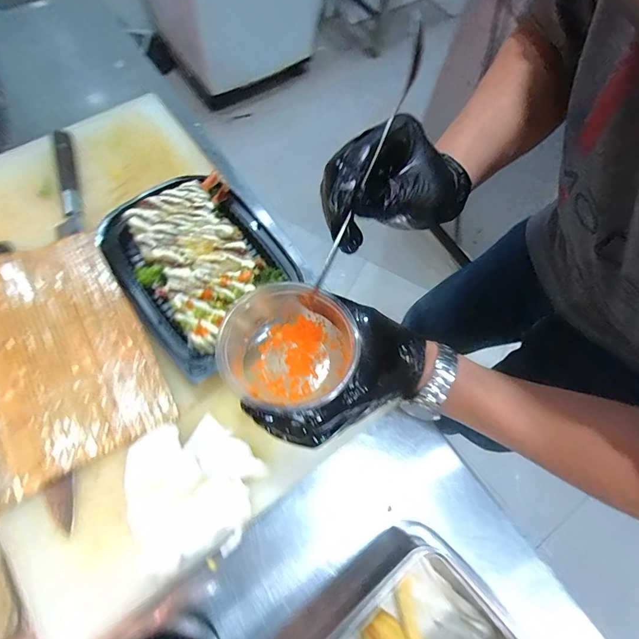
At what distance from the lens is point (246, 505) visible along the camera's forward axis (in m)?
0.349

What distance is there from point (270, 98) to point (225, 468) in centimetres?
182.7

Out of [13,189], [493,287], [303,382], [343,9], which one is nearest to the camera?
[303,382]

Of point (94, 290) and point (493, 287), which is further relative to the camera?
point (493, 287)

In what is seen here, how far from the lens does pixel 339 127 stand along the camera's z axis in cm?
186.3

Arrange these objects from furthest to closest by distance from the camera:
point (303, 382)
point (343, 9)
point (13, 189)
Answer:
point (343, 9) > point (13, 189) > point (303, 382)

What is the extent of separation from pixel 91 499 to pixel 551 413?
428 mm

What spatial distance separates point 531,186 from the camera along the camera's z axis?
0.597 metres

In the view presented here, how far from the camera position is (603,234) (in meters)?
0.329

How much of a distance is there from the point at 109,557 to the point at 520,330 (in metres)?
0.576

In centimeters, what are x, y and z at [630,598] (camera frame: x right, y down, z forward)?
(98.9, 89.0, 123.1)

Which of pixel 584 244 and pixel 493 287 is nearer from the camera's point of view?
pixel 584 244

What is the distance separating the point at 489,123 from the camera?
32.6cm

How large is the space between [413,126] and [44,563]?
49.0 centimetres

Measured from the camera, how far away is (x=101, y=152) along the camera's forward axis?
0.508m

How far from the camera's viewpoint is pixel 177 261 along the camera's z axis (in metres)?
0.421

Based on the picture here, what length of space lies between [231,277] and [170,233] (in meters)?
0.095

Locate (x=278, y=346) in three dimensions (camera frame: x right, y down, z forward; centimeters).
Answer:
(-3.8, 2.4, 33.3)

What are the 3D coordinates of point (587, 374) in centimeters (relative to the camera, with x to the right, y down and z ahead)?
(33.1, 6.8, 47.2)

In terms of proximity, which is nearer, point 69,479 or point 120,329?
point 69,479

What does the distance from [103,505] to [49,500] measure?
0.163 feet

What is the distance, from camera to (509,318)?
574 millimetres

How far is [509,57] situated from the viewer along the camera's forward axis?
1.138 ft
